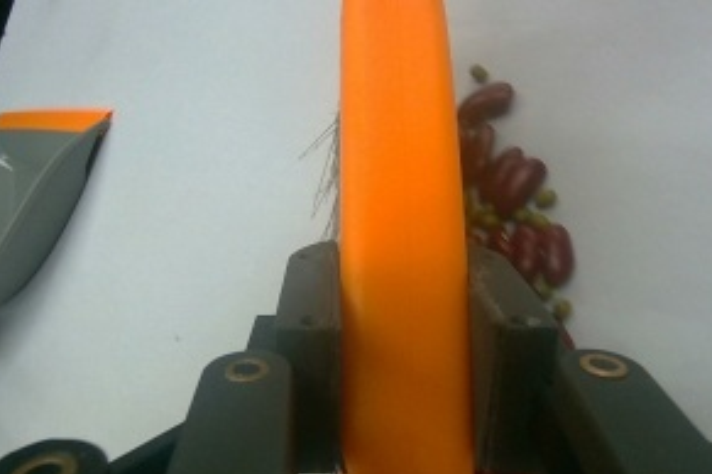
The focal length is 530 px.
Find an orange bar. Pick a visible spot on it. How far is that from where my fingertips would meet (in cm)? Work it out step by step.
Where the fingertips would meet: pixel (396, 323), depth ≈ 11.2 cm
Orange bar: pixel (407, 426), depth ≈ 8.7 cm
Ahead = object depth - fingertip depth = 8.7 - 11.2 = -2.5 cm
Right of the fingertips ≈ 0.0 cm
Down from the fingertips ≈ 1.5 cm
Total distance = √(ahead² + right² + down²) = √((-2.5)² + 0.0² + 1.5²) = 2.9 cm
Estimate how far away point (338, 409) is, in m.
0.081
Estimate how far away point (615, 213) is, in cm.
12.3
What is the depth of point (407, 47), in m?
0.098
